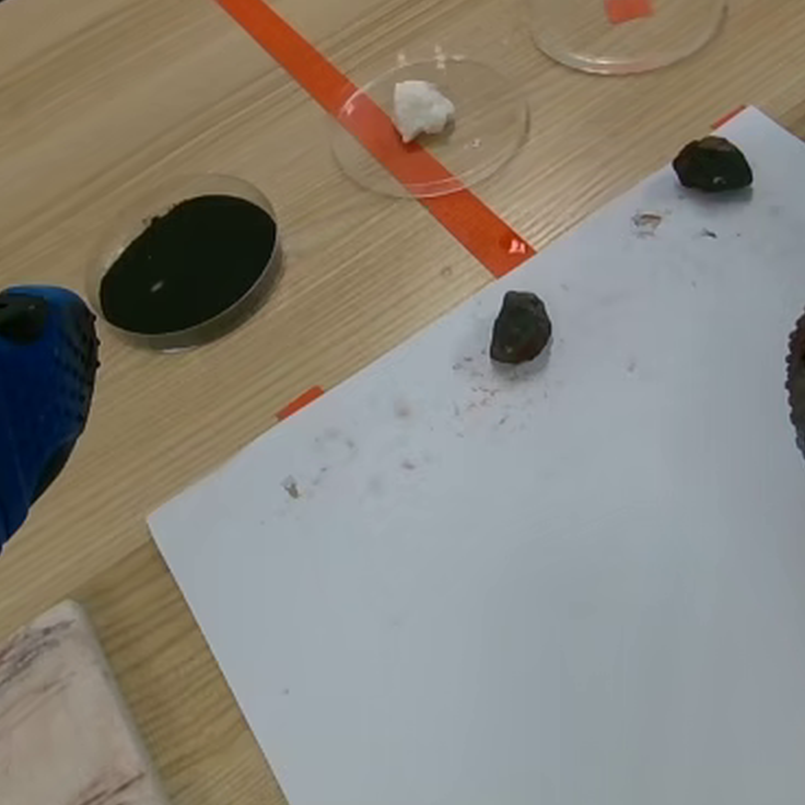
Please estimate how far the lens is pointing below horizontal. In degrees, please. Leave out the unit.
59
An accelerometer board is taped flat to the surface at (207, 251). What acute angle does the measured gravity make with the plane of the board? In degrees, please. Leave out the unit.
88
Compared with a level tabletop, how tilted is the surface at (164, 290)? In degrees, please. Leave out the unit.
2
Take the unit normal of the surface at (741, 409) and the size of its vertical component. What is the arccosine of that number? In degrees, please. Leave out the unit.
0
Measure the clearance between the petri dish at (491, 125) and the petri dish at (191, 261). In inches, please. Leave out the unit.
1.5
